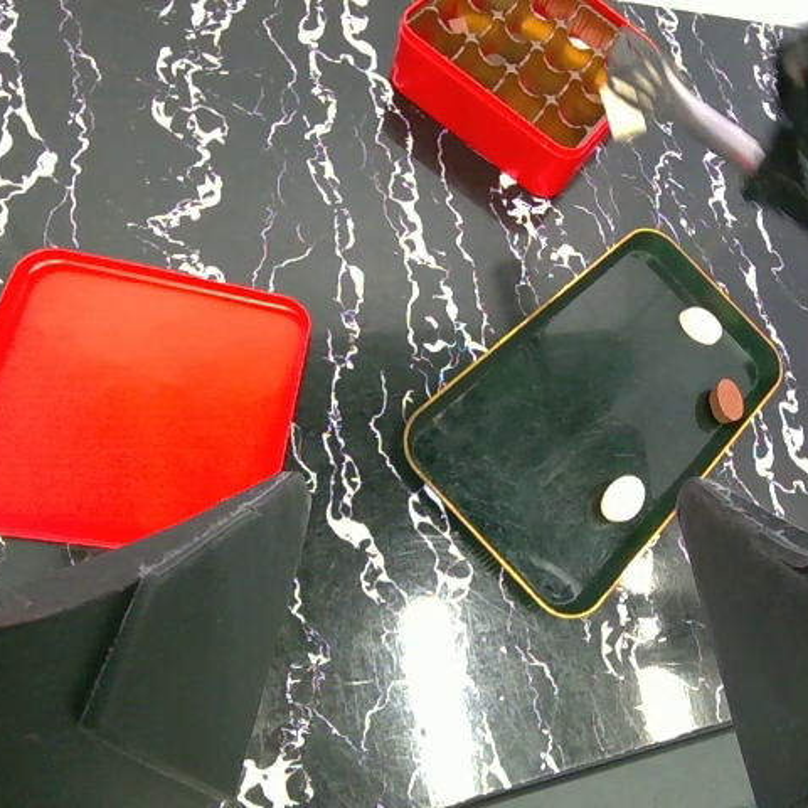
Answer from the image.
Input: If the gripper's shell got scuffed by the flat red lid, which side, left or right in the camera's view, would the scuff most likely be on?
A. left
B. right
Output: A.
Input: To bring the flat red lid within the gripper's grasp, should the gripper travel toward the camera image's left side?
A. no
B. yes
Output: B.
